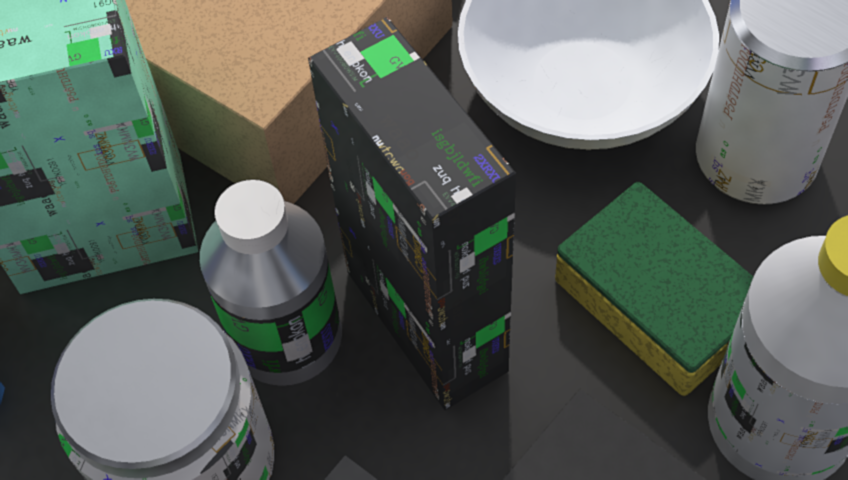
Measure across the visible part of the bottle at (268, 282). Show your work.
True size ≈ 5.4 cm
Edge pixels: (214, 302), (327, 261)
Apparent size = √((327 − 214)² + (302 − 261)²) = 120 px
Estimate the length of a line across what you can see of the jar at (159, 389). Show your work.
True size ≈ 8.5 cm
Edge pixels: (51, 389), (255, 389)
Apparent size = 255 − 51 = 204 px
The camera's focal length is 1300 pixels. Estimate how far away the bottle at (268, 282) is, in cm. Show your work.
Depth = focal length × true size ÷ apparent size = 1300 × 5.4 ÷ 120 = 58.5 cm
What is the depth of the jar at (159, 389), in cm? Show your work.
Depth = focal length × true size ÷ apparent size = 1300 × 8.5 ÷ 204 = 54.2 cm
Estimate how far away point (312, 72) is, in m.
0.533
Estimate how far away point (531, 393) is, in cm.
64.2
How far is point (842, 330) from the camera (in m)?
0.504
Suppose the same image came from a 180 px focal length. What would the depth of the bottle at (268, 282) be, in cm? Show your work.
Depth = focal length × true size ÷ apparent size = 180 × 5.4 ÷ 120 = 8.1 cm
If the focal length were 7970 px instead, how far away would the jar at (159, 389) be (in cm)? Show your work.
Depth = focal length × true size ÷ apparent size = 7970 × 8.5 ÷ 204 = 332.1 cm
